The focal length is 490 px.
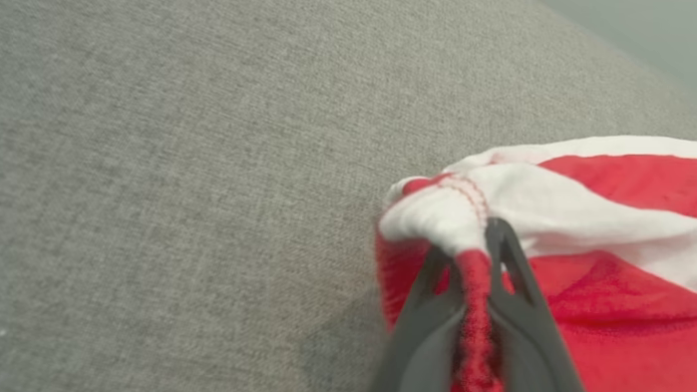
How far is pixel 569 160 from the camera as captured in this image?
0.641 ft

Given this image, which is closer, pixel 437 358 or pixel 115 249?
pixel 437 358

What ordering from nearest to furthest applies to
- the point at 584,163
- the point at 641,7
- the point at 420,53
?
the point at 584,163 < the point at 420,53 < the point at 641,7

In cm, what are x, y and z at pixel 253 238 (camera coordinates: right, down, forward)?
(-2.5, 1.2, 14.1)

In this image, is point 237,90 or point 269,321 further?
point 237,90

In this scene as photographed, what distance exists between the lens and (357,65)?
0.654 feet

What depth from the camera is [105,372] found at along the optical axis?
0.114 metres

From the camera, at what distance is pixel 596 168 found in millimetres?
200

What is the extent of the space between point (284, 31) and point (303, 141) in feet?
0.181

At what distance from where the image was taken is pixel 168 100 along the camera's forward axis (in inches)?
6.26

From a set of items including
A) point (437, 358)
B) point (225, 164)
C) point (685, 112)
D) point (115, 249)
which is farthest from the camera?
point (685, 112)

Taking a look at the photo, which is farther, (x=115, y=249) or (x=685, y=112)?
(x=685, y=112)

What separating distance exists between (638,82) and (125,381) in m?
0.347

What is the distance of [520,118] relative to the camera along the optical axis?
21.9cm

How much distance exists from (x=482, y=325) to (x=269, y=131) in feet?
0.359

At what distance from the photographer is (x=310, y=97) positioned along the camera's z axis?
18.0cm

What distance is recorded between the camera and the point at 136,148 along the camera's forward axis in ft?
0.479

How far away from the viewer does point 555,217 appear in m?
0.107

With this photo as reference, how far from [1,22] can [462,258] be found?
15.1cm

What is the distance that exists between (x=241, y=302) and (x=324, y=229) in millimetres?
32

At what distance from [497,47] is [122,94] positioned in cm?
18.2

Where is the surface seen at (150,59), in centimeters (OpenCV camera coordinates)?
(-5.9, -4.2, 16.6)

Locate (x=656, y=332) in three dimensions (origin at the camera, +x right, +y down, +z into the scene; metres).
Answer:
(0.101, 0.045, 0.142)
